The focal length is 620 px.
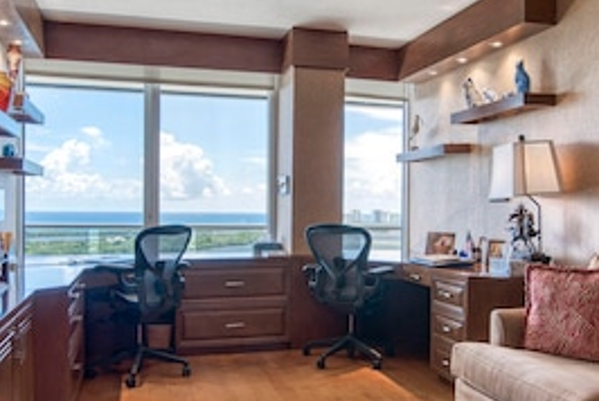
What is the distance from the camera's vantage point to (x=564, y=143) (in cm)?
385

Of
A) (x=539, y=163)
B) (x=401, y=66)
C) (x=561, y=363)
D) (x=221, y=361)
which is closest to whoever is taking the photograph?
(x=561, y=363)

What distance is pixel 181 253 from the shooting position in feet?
13.8

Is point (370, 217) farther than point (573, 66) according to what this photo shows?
Yes

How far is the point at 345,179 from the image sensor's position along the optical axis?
5906 millimetres

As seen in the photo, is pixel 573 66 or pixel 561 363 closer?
pixel 561 363

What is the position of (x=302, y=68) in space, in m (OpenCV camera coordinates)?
(0.02, -1.08, 5.12)

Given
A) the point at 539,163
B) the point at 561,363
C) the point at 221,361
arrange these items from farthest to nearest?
the point at 221,361 → the point at 539,163 → the point at 561,363

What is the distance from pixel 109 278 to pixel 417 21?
122 inches

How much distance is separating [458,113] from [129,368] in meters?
3.02

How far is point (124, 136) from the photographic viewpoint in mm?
5510

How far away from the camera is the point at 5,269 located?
3204 millimetres

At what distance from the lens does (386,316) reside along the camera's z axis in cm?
528

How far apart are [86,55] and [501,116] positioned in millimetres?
3223

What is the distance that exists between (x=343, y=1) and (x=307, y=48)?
70 centimetres

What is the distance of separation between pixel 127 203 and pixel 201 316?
1.36 metres

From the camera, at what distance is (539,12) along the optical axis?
3901 mm

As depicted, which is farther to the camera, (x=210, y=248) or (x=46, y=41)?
(x=210, y=248)

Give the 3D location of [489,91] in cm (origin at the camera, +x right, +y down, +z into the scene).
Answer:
(138, -80, 457)

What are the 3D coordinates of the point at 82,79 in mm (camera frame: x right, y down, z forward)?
(-1885, -1043, 5372)

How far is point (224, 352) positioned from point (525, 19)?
3.22 metres

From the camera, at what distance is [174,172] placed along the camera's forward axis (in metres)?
5.59

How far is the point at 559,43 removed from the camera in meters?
3.92
